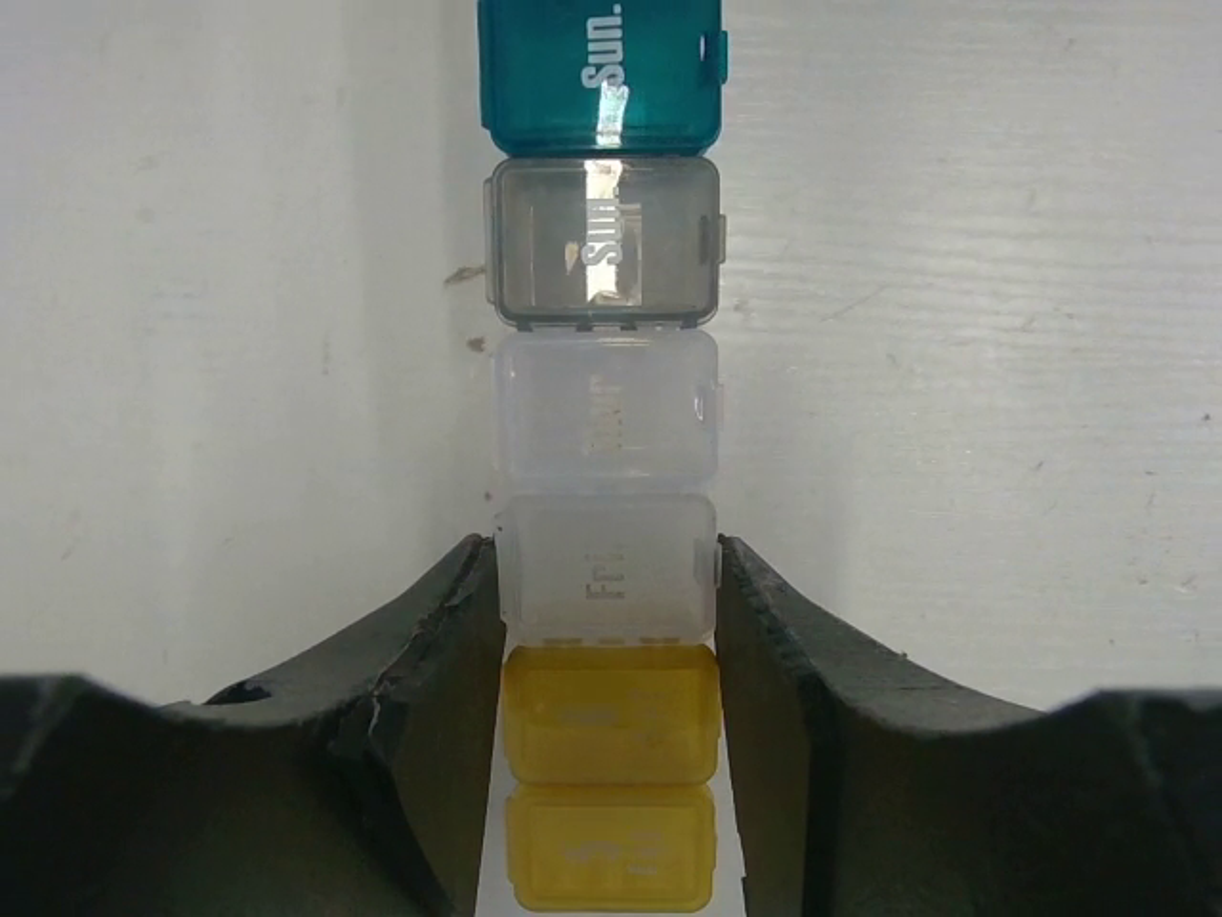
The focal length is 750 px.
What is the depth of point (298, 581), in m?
0.182
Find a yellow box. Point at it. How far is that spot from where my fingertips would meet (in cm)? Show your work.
Where the fingertips would meet: pixel (612, 557), depth ~ 14.9 cm
Yellow box: pixel (625, 715), depth ~ 13.6 cm
Ahead = object depth - fingertip depth = 13.6 - 14.9 = -1.3 cm
Right of the fingertips ~ 0.2 cm
Down from the fingertips ~ 2.7 cm
Distance = sqrt(ahead**2 + right**2 + down**2) = sqrt((-1.3)**2 + 0.2**2 + 2.7**2) = 3.0 cm
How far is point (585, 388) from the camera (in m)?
0.133
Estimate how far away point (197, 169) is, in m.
0.175
